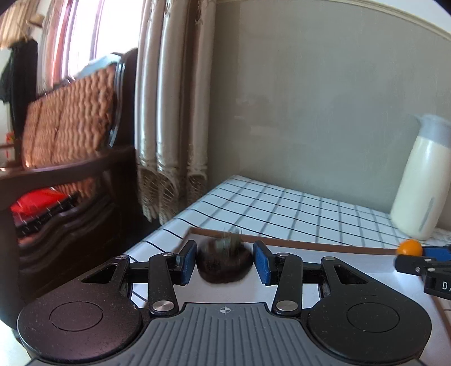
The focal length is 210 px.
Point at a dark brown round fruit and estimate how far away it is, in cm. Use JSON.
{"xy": [225, 263], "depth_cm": 12.3}
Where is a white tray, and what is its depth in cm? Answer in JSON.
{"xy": [324, 248], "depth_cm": 24.8}
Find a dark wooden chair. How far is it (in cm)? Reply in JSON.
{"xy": [70, 174], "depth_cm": 40.8}
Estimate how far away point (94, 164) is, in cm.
47.8
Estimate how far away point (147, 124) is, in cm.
50.0
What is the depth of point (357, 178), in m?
0.47
